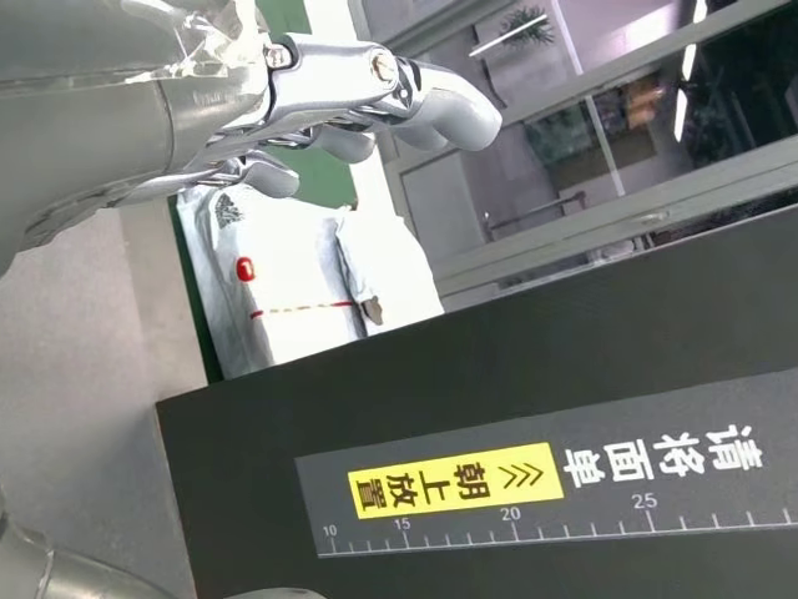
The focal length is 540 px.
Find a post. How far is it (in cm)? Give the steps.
Pixel: (562, 436)
Edge pixels: (576, 408), (584, 539)
Size in the image = √((584 − 576)² + (539 − 408)²) = 131 px
True size ≈ 4.6 cm
Depth = focal length × true size / size in the image = 540 × 4.6 / 131 = 19.0 cm
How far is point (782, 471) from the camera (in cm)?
15.9
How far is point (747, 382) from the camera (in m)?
0.16
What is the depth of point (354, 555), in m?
0.23
